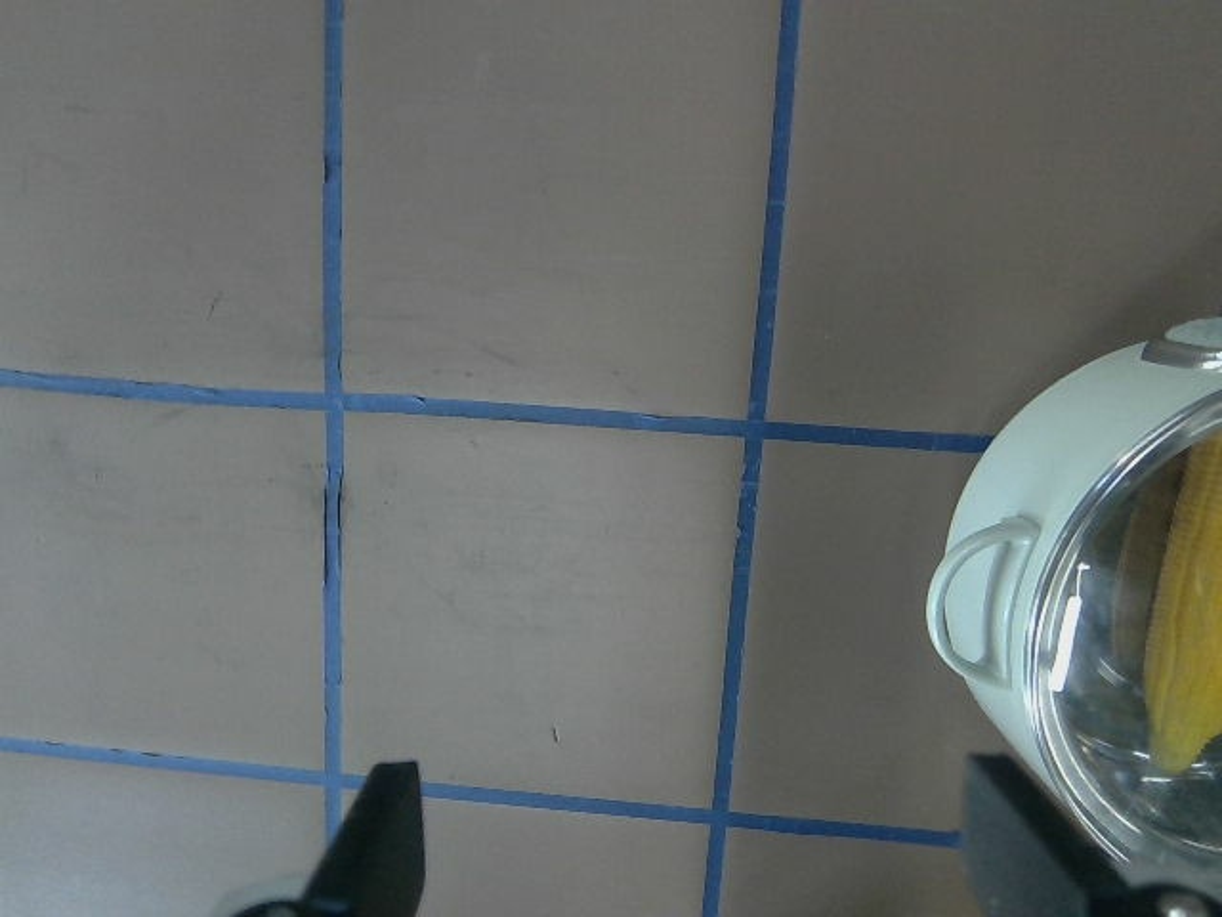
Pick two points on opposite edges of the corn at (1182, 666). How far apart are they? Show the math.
Real span: about 14.2 cm
Opposite edges: (1182, 484), (1182, 768)
Span in the image = 768 - 484 = 284 px
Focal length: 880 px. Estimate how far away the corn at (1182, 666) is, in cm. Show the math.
Distance from the camera = focal length * real span / span in the image = 880 * 14.2 / 284 = 44.0 cm
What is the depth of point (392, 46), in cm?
47.1
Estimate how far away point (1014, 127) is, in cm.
45.3
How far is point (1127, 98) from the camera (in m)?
0.446
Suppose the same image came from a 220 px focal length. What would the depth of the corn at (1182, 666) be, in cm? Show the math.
Distance from the camera = focal length * real span / span in the image = 220 * 14.2 / 284 = 11.0 cm
